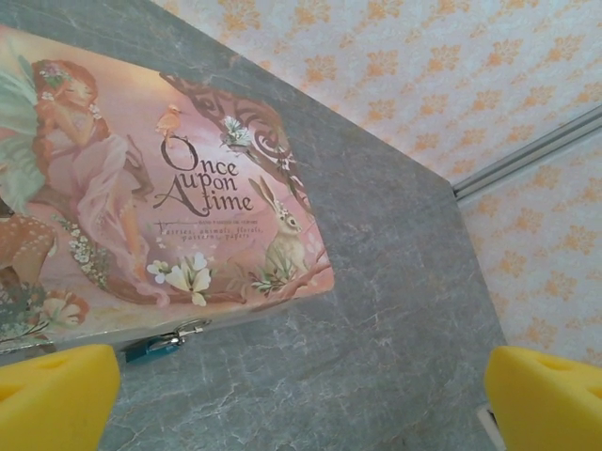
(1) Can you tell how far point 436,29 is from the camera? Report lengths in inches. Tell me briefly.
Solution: Around 20.4 inches.
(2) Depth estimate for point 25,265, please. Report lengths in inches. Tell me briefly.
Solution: 6.3 inches from the camera.
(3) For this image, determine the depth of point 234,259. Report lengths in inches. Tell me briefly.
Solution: Roughly 9.3 inches.
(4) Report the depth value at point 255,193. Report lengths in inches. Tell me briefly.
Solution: About 10.8 inches from the camera.
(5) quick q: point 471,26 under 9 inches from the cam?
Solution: no
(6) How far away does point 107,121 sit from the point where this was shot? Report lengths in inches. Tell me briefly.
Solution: Close to 8.6 inches.
